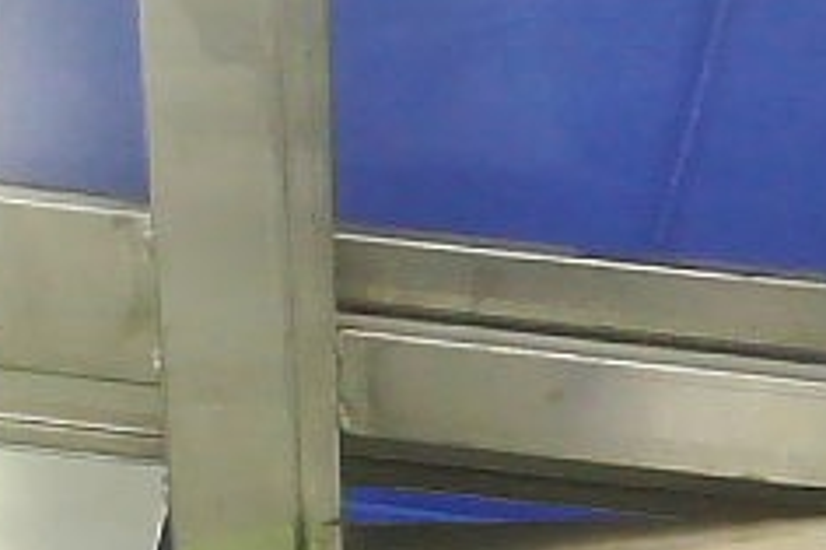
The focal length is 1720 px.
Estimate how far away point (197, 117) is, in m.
0.590
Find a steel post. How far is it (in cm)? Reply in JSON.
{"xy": [236, 264], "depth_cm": 60.4}
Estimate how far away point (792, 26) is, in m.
0.697
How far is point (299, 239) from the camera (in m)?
0.605
